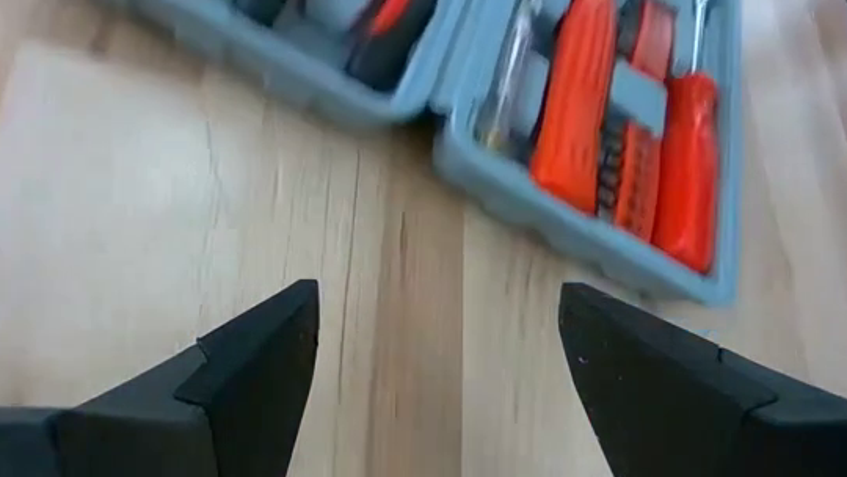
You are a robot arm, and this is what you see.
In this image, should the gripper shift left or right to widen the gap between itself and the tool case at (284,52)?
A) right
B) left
A) right
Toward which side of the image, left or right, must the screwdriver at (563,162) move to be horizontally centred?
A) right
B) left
B) left
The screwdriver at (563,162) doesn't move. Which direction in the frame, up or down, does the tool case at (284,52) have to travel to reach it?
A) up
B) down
B) down
